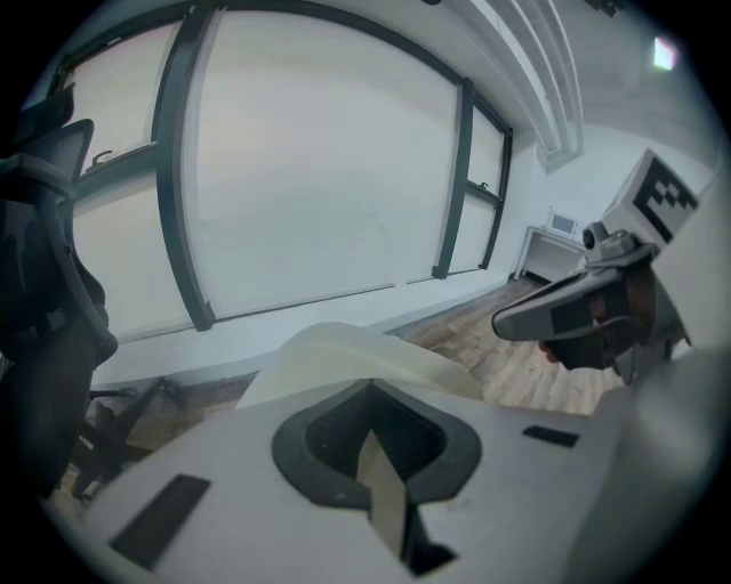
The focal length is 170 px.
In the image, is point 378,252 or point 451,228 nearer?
point 378,252

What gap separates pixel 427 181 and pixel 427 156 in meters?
0.168

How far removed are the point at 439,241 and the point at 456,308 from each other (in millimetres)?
549

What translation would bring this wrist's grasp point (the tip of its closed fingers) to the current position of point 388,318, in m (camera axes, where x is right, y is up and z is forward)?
(0.108, -0.082, 0.772)

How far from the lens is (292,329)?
754 mm

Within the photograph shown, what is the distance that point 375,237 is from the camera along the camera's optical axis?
1.005 m

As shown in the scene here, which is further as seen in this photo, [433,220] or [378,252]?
[433,220]

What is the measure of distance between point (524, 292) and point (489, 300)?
0.796 m

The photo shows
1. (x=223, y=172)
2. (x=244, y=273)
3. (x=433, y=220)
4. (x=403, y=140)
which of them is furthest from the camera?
(x=433, y=220)

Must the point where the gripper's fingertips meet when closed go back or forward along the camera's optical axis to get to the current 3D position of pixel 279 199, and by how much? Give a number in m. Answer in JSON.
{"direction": "forward", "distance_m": 0.565}

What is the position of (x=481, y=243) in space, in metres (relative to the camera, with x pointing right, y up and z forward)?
(1.262, 0.544, 1.657)

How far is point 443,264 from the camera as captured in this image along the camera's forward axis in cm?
134.7

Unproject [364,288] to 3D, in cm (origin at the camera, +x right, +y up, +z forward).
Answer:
(-1.0, 3.2, 113.0)

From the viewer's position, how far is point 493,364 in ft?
2.332

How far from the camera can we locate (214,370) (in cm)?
51.3

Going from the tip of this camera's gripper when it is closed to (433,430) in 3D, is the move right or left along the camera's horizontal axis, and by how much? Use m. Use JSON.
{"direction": "right", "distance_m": 0.019}

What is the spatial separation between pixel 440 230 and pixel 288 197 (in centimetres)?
109.1

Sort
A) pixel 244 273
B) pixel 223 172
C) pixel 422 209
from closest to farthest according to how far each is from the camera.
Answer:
pixel 223 172 → pixel 244 273 → pixel 422 209

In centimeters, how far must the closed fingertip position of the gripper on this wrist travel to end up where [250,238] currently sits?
84.4

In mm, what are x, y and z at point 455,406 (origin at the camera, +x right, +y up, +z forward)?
(40, -51, 64)

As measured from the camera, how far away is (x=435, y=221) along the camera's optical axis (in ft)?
3.897

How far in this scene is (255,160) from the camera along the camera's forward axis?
0.548 meters

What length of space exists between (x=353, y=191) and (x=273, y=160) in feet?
1.347

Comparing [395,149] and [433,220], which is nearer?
[395,149]

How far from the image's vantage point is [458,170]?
103.4 cm

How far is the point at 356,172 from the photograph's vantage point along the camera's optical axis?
78.2 centimetres

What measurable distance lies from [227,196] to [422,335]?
114.2 cm
